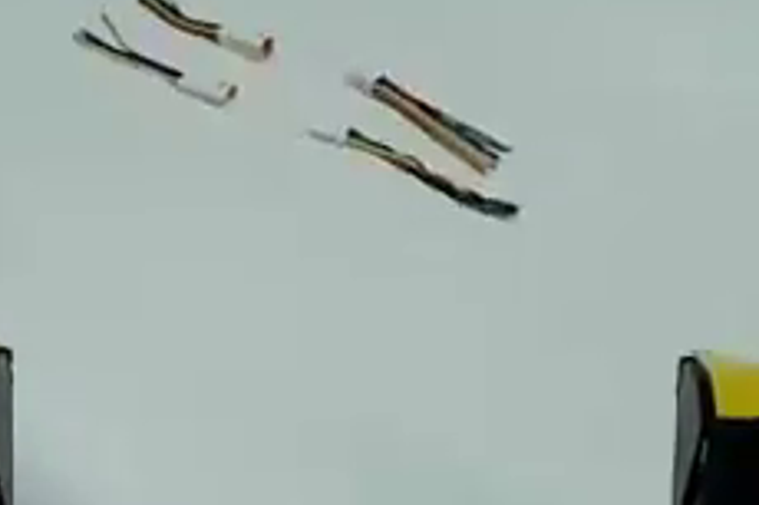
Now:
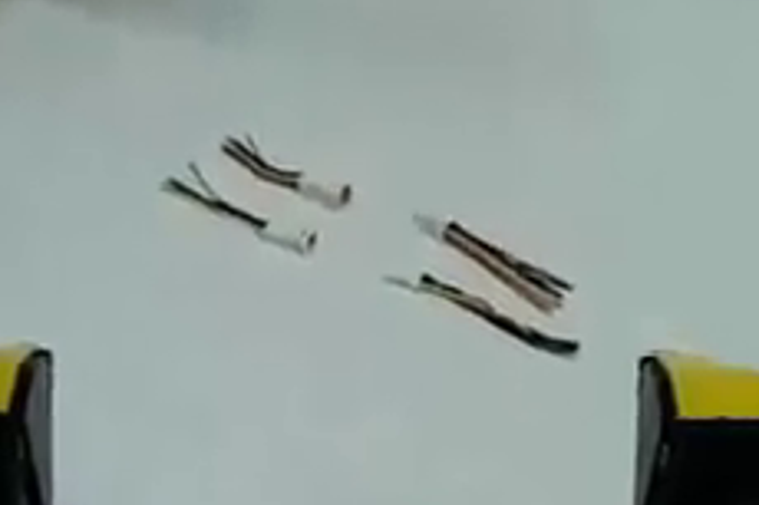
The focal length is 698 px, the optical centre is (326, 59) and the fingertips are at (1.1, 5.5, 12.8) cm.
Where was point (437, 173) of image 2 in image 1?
[371, 29]
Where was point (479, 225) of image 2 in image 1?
[409, 83]
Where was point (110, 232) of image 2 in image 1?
[19, 86]
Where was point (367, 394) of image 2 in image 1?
[291, 254]
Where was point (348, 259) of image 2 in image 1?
[269, 112]
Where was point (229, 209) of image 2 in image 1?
[143, 60]
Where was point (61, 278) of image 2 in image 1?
out of view
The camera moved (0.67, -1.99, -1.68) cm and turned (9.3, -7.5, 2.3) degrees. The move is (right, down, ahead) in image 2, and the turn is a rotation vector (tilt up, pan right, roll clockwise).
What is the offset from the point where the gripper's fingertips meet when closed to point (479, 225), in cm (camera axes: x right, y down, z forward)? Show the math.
Same point in image 1: (409, 83)
Lens distortion: too large to triangulate
Depth: about 32.7 cm
Right of the camera: about 7.4 cm
Down from the camera: about 8.1 cm
From the fingertips = (right, down, depth) - fingertips = (7.4, 8.1, 32.7) - (1.1, 5.5, 12.8) = (6.3, 2.6, 19.9) cm
Between the fingers? no
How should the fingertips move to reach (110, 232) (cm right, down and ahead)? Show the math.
Same point in image 1: (19, 86)
Lens distortion: too large to triangulate
Depth: about 34.8 cm
Right of the camera: about -11.4 cm
Down from the camera: about 9.2 cm
From the fingertips = (right, down, depth) - fingertips = (-11.4, 9.2, 34.8) - (1.1, 5.5, 12.8) = (-12.5, 3.7, 22.0) cm
Between the fingers? no
